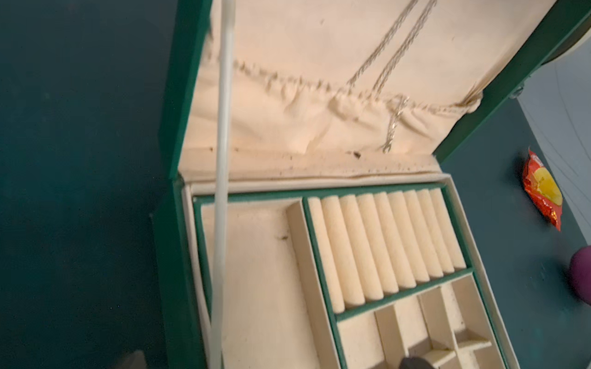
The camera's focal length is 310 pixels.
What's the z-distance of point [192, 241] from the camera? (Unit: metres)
Looks like 0.131 metres.
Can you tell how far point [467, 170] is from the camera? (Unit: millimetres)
Roughly 420 millimetres.
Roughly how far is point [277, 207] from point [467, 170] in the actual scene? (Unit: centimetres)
33.9 centimetres or so.
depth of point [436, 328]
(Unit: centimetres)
Estimated at 21.4 centimetres.
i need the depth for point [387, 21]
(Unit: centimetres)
Looks like 16.2 centimetres.
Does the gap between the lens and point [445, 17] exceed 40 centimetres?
No.
